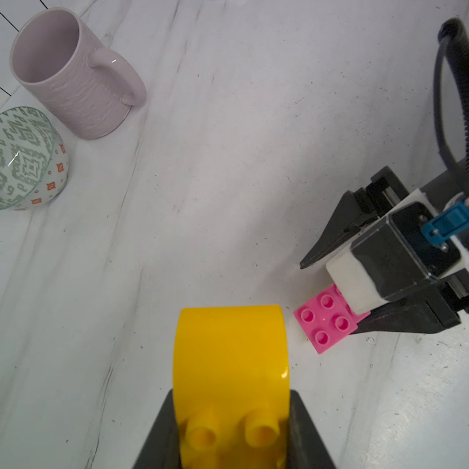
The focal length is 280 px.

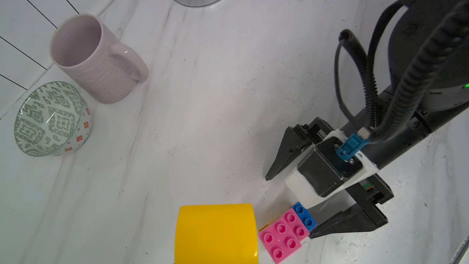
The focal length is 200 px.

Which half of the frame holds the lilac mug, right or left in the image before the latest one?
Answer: Left
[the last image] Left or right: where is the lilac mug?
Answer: Left
